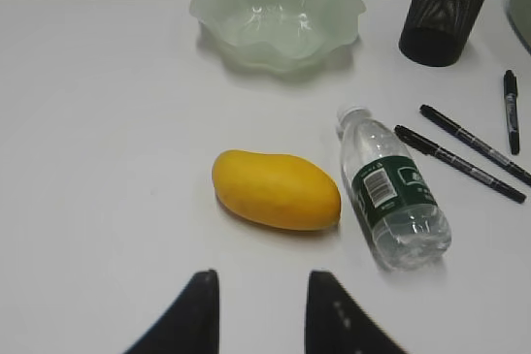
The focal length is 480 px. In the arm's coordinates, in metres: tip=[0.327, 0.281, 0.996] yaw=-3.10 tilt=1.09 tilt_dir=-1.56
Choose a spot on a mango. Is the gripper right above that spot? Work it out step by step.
Mango: at (276, 190)
Where the gripper would land: below the image
Gap right in the image ≈ 0.027 m
Gap up in the image ≈ 0.199 m
Image right, in the arm's axes = (cos(yaw), sin(yaw)) = (cos(-3.10), sin(-3.10)) = (-0.999, -0.042)
Image up, in the arm's axes = (-sin(yaw), cos(yaw)) = (0.042, -0.999)
Move = gap right × image right + gap up × image up = 0.027 × (-0.999, -0.042) + 0.199 × (0.042, -0.999) = (-0.019, -0.200) m
New position = tip + move = (0.327, 0.281) + (-0.019, -0.200) = (0.308, 0.081) m
Length of the move = √((-0.019)² + (-0.200)²) = 0.201 m
Lined up (within 0.02 m)? 0.201 ≥ 0.02, so no
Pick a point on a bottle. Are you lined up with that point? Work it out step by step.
Bottle: at (390, 194)
Where the gripper would land: below the image
Gap right in the image ≈ 0.119 m
Gap up in the image ≈ 0.195 m
Image right, in the arm's axes = (cos(yaw), sin(yaw)) = (cos(-3.10), sin(-3.10)) = (-0.999, -0.042)
Image up, in the arm's axes = (-sin(yaw), cos(yaw)) = (0.042, -0.999)
Move = gap right × image right + gap up × image up = 0.119 × (-0.999, -0.042) + 0.195 × (0.042, -0.999) = (-0.111, -0.200) m
New position = tip + move = (0.327, 0.281) + (-0.111, -0.200) = (0.216, 0.081) m
Length of the move = √((-0.111)² + (-0.200)²) = 0.229 m
Lined up (within 0.02 m)? 0.229 ≥ 0.02, so no
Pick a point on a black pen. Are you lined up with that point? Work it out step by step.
Black pen: at (452, 158)
Where the gripper would land: below the image
Gap right in the image ≈ 0.210 m
Gap up in the image ≈ 0.283 m
Image right, in the arm's axes = (cos(yaw), sin(yaw)) = (cos(-3.10), sin(-3.10)) = (-0.999, -0.042)
Image up, in the arm's axes = (-sin(yaw), cos(yaw)) = (0.042, -0.999)
Move = gap right × image right + gap up × image up = 0.210 × (-0.999, -0.042) + 0.283 × (0.042, -0.999) = (-0.198, -0.292) m
New position = tip + move = (0.327, 0.281) + (-0.198, -0.292) = (0.129, -0.011) m
Length of the move = √((-0.198)² + (-0.292)²) = 0.353 m
Lined up (within 0.02 m)? 0.353 ≥ 0.02, so no
